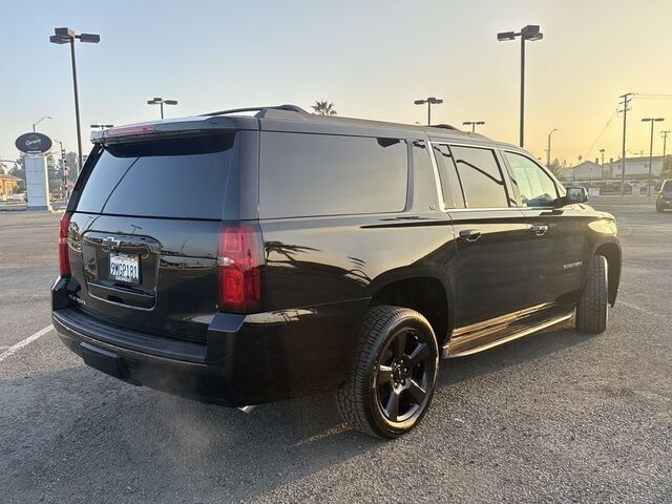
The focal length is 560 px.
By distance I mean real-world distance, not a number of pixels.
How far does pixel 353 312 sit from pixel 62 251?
2.12 metres

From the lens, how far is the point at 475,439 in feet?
10.9

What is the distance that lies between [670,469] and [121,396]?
3495 millimetres

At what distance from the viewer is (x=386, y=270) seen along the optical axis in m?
3.21

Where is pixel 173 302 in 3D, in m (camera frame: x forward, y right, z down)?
(2.86, -0.83, 0.26)

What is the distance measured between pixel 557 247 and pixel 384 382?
2.30 m

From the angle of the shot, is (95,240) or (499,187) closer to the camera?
(95,240)

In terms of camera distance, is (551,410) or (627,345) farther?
(627,345)

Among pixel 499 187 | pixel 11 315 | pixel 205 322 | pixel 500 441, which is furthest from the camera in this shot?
pixel 11 315

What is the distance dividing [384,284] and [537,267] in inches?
74.6

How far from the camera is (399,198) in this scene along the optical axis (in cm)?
347

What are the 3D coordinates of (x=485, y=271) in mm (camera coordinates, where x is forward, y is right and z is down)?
(3998, 1070, 139)

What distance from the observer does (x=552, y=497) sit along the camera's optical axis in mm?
2715

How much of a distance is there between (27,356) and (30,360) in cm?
15

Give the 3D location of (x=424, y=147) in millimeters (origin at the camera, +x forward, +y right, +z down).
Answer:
(3795, 602, -709)

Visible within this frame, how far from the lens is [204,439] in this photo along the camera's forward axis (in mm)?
3367

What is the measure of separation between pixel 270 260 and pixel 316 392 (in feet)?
2.65

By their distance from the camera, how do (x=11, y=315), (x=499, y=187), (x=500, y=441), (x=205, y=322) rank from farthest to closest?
(x=11, y=315)
(x=499, y=187)
(x=500, y=441)
(x=205, y=322)

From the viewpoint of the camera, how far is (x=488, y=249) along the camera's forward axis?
13.2 ft

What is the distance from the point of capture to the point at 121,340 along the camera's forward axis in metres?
3.06

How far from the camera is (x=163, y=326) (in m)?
2.93

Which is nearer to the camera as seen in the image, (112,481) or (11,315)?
(112,481)

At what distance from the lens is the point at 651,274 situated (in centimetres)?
905
